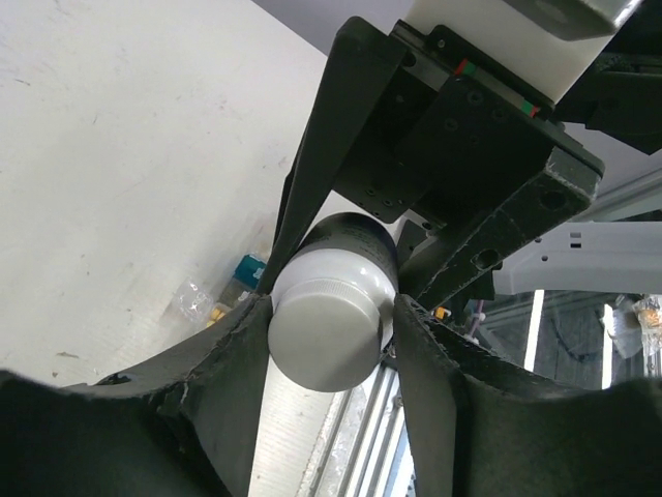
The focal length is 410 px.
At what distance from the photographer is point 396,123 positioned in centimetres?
16.4

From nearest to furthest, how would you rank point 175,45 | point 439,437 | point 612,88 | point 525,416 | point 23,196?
point 525,416, point 439,437, point 612,88, point 23,196, point 175,45

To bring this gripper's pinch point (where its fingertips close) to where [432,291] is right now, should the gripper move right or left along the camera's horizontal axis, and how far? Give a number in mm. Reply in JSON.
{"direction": "right", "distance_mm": 42}

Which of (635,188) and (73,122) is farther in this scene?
(635,188)

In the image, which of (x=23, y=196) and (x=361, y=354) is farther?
(x=23, y=196)

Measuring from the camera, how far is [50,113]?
0.384m

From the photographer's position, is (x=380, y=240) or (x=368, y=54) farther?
(x=380, y=240)

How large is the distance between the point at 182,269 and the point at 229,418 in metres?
0.327

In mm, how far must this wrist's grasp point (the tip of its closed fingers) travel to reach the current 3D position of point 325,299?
19

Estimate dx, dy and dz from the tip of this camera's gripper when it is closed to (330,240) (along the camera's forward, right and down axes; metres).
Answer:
(0.013, 0.000, -0.023)

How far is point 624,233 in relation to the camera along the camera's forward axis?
33.0 centimetres

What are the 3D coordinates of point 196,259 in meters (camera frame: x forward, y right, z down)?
(0.400, -0.134, 0.007)

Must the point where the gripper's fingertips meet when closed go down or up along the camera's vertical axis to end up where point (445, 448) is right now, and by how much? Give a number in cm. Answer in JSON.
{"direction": "down", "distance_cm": 1.9}

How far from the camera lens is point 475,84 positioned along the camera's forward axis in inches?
5.12

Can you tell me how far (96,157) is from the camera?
38.9 centimetres

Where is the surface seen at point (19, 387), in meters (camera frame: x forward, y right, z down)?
(0.035, -0.027, 0.012)

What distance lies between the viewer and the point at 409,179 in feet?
0.591

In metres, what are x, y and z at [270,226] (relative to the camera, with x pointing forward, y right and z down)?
(0.446, -0.067, -0.029)

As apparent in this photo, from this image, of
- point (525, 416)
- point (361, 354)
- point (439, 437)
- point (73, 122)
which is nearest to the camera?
point (525, 416)

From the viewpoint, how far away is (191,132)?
44.2 cm

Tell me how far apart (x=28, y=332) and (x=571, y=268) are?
44.6 centimetres

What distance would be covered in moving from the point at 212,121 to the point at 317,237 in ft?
1.127

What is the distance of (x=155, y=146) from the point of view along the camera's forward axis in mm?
419

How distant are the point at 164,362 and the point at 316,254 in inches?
3.04

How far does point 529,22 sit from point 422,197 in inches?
3.56

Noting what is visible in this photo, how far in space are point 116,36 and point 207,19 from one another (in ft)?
0.378

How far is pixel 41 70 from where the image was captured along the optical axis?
39.3 cm
